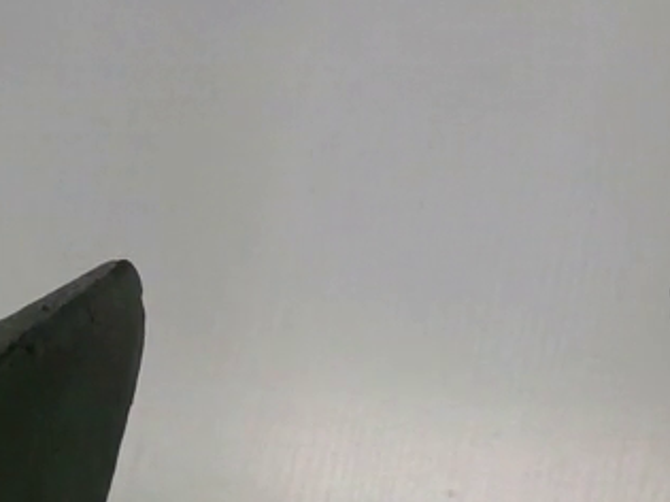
Input: Give the depth of pixel <407, 69> relative to the camera. (in centimeters) No need to be exact. Number only.
Output: 27
Input: Can you tell how far pixel <324, 335> is from the camera? (in centimeters) No need to be exact. Number only.
Output: 29
Input: I'd like to know the distance between pixel <249, 177> and pixel <445, 84>. (in centimeters) No need to be exact. Number only.
Output: 7
Input: Where along the depth axis is pixel <173, 54>, counting from the camera? (in centimeters) No need to be exact. Number only.
Output: 27
